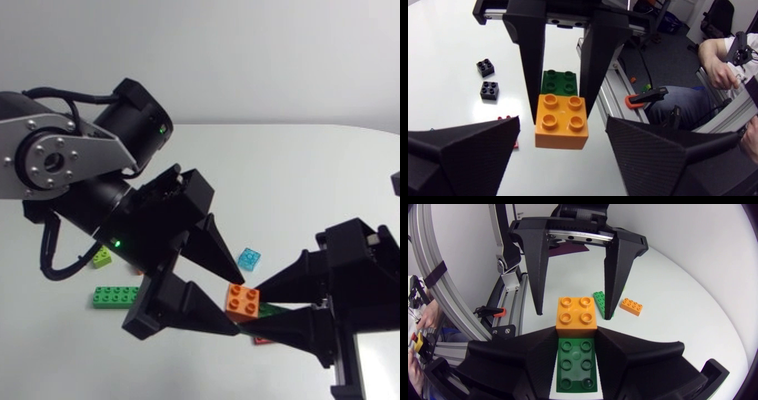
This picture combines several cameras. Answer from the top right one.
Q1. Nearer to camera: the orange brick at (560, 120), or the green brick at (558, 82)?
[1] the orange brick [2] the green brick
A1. 1

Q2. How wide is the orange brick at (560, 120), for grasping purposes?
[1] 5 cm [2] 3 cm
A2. 2

